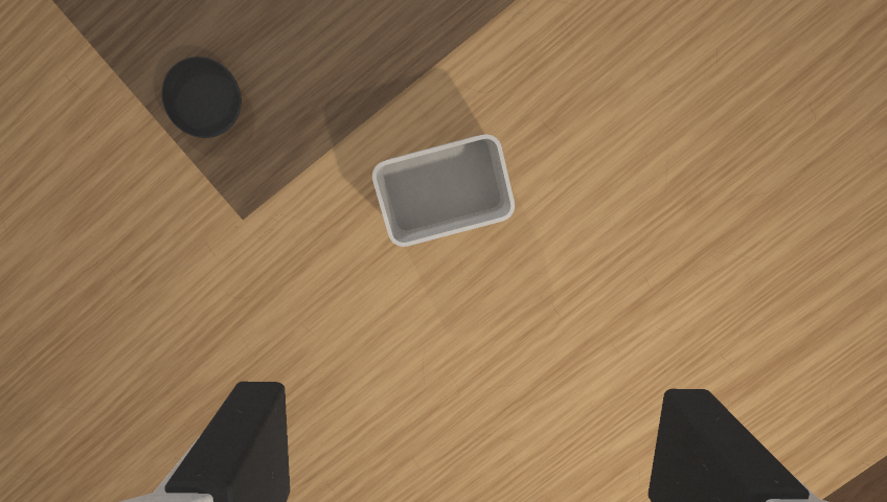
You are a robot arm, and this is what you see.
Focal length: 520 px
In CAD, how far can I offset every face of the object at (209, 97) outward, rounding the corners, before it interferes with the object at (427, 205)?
0.126 meters
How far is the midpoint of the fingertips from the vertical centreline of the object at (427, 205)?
0.019 meters
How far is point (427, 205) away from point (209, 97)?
0.210 meters
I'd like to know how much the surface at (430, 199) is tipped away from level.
0 deg
